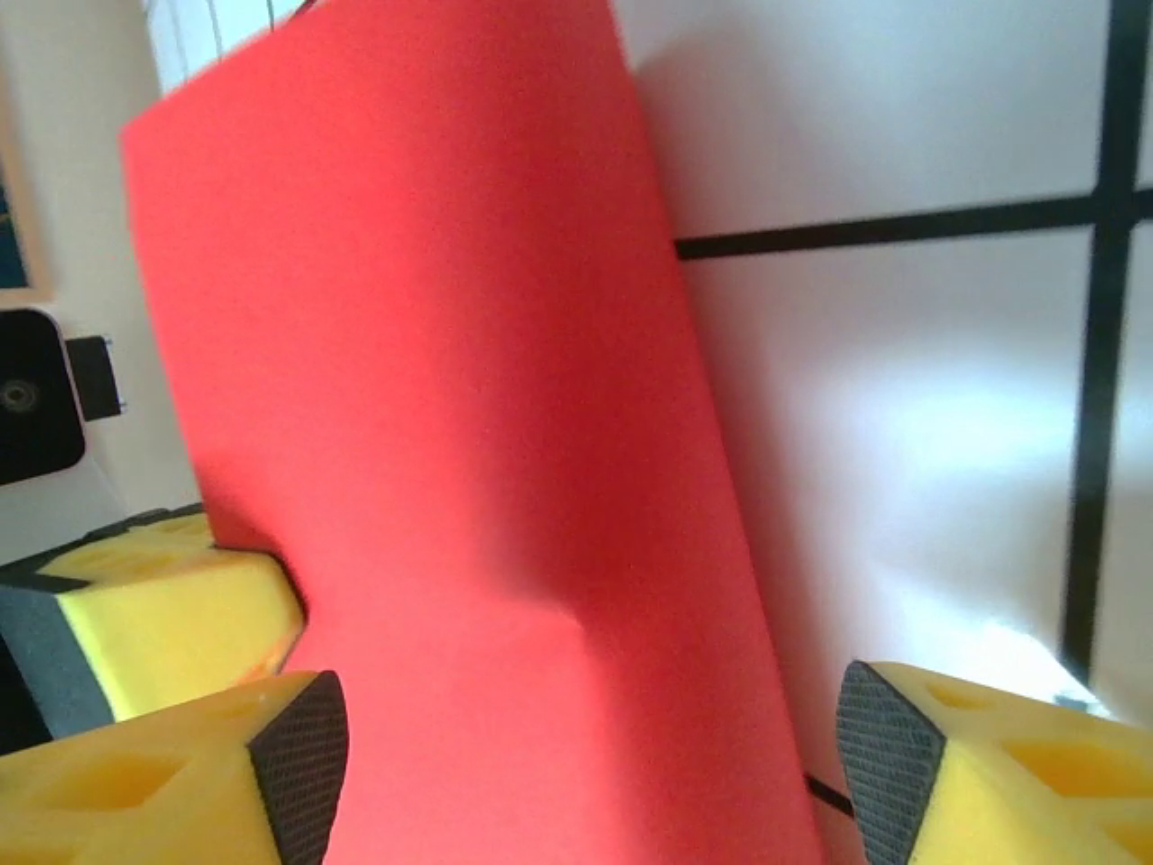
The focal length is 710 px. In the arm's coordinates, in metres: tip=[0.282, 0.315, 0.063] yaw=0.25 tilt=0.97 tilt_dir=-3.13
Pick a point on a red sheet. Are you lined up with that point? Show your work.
Red sheet: pixel (402, 229)
Where the gripper would land if lowered vertically: (832, 591)
Offset right in the picture: about -0.040 m
Offset up in the picture: about 0.061 m
Picture right, in the arm's axes = (cos(yaw), sin(yaw)) = (cos(0.25), sin(0.25)) = (0.969, 0.247)
Picture up, in the arm's axes = (-sin(yaw), cos(yaw)) = (-0.247, 0.969)
Move = offset right * picture right + offset up * picture up = -0.040 * (0.969, 0.247) + 0.061 * (-0.247, 0.969) = (-0.054, 0.049) m
Target = tip + move = (0.282, 0.315) + (-0.054, 0.049) = (0.228, 0.364) m
Length of the move = sqrt((-0.054)^2 + 0.049^2) = 0.073 m
Lined up (within 0.02 m)? 0.073 >= 0.02, so no
